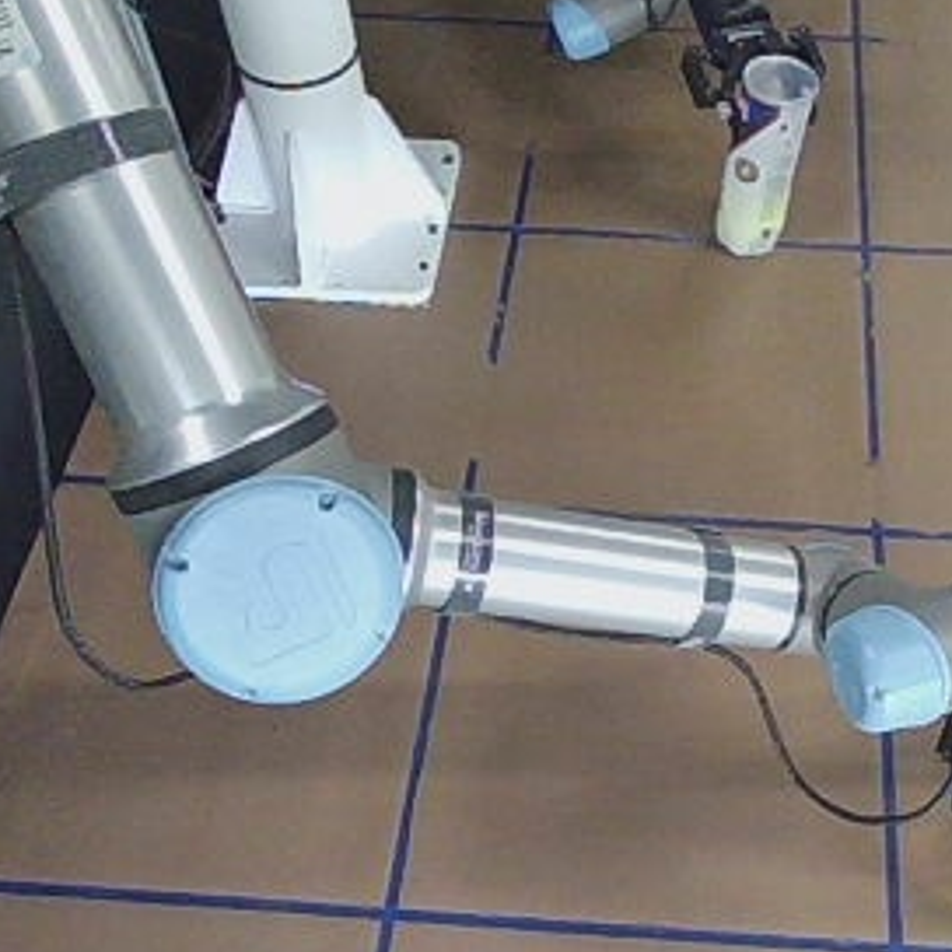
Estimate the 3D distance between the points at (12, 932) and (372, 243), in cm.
78.6
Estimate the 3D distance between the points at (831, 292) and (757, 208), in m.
0.124
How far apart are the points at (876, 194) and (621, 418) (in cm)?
46.2
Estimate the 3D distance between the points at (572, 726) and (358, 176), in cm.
65.1
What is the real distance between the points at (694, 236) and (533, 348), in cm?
25.1
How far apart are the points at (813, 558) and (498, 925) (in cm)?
39.0
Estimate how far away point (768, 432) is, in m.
1.307
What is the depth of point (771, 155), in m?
1.326
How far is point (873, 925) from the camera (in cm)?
101.9
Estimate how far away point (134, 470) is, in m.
0.616
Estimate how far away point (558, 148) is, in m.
1.573
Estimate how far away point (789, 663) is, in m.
1.155
